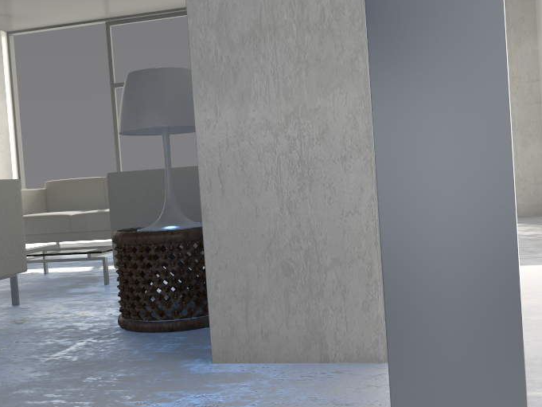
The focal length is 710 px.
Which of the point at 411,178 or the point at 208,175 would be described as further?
the point at 208,175

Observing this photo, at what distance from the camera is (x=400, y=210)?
0.55 meters

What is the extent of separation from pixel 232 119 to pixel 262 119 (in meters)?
0.08

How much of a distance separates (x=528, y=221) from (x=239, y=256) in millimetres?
5002

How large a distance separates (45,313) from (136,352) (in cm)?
103

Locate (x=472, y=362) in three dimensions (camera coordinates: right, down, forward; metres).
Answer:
(0.15, 0.12, 0.54)

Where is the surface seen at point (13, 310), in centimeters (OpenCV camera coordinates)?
(-116, 48, 318)

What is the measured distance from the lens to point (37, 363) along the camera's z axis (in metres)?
2.10

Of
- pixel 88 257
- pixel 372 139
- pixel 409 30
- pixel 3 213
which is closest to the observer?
pixel 409 30

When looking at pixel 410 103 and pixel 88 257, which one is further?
pixel 88 257

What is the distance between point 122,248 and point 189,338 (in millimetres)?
440

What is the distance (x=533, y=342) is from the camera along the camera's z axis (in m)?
1.95

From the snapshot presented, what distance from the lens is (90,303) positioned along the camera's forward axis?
3.21 metres

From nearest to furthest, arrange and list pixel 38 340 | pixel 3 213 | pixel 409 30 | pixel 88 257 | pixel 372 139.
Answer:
pixel 409 30
pixel 372 139
pixel 38 340
pixel 3 213
pixel 88 257

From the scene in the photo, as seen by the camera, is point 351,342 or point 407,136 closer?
point 407,136

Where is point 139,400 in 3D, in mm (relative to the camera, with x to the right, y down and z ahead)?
(-310, 464, 1659)

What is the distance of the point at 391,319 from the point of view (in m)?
0.55

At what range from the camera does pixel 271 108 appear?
6.19 feet

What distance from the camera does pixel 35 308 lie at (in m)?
3.18

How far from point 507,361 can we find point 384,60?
0.25 metres

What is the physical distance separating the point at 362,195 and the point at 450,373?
131 centimetres

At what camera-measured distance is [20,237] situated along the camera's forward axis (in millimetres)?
3282

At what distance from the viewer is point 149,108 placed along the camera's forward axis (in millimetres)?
2473
